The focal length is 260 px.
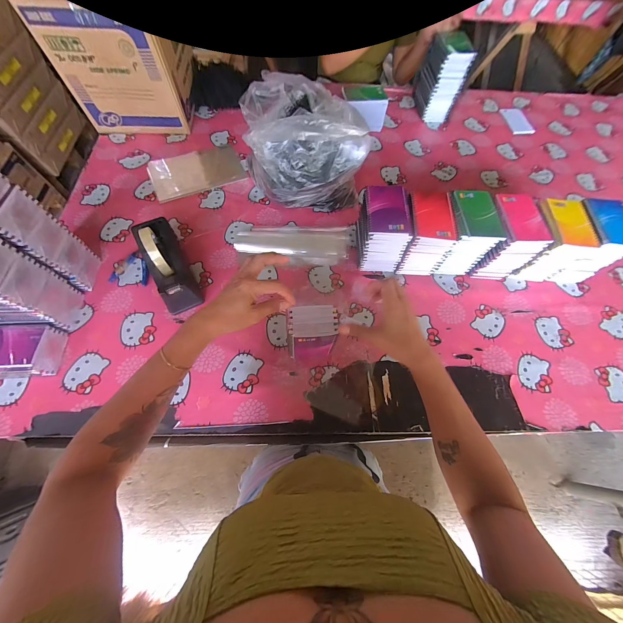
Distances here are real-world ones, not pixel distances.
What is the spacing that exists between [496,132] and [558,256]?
64.5 cm

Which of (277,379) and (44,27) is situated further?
(44,27)

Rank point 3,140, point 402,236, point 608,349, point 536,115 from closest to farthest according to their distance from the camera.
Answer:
point 402,236 < point 608,349 < point 536,115 < point 3,140

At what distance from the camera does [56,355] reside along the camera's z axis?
21.50 inches

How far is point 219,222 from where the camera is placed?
0.724 m

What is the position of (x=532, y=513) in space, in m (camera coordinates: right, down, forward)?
(1.118, 1.020, 1.335)

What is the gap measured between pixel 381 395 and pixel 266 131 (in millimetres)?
606

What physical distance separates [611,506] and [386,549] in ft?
5.889

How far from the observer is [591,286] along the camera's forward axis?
0.687m

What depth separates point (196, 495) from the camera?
1.215 metres

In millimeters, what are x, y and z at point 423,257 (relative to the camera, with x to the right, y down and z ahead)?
(259, -124, 611)

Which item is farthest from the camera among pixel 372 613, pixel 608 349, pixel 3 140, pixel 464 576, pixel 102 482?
pixel 3 140

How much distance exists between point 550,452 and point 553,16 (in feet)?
8.446

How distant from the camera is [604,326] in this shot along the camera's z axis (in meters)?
0.654

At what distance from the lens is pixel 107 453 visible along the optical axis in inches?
11.68

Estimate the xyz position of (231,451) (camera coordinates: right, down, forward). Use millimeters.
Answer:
(-380, 669, 1264)

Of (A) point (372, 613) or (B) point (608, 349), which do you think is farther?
(B) point (608, 349)

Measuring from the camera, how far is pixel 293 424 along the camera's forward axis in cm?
52.0

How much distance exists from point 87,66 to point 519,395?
1.344 m

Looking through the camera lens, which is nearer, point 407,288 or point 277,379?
point 277,379

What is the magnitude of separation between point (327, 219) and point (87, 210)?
660 mm

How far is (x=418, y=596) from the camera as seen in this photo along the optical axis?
18.1 centimetres

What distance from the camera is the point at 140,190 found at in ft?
2.513
